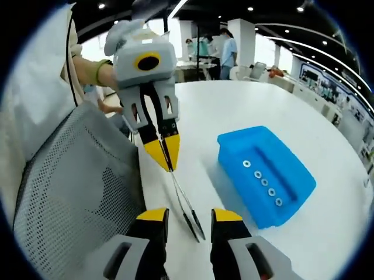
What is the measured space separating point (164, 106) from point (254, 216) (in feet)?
0.656

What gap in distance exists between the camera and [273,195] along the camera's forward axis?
0.529ft

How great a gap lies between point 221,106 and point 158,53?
34.4 centimetres

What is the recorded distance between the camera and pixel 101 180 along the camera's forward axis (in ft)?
0.478

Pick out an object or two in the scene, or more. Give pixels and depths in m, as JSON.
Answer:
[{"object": "tweezers", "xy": [197, 223], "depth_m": 0.144}]

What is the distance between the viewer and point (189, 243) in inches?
5.05

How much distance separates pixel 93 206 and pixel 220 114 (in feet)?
1.228

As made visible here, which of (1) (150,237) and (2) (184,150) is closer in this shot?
(1) (150,237)

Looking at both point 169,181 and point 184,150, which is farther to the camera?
point 184,150

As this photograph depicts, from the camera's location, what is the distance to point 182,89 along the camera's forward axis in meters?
0.554

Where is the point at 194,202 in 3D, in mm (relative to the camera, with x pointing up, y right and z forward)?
(-80, 9, 173)

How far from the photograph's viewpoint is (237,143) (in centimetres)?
22.0

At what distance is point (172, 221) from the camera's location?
0.497 feet

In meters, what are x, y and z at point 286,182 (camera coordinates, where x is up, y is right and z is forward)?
(-0.062, 0.181, 0.169)

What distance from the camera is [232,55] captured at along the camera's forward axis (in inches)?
60.69

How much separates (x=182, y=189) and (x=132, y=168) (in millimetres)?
109

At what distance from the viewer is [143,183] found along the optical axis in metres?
0.197

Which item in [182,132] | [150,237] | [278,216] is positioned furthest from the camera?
[182,132]
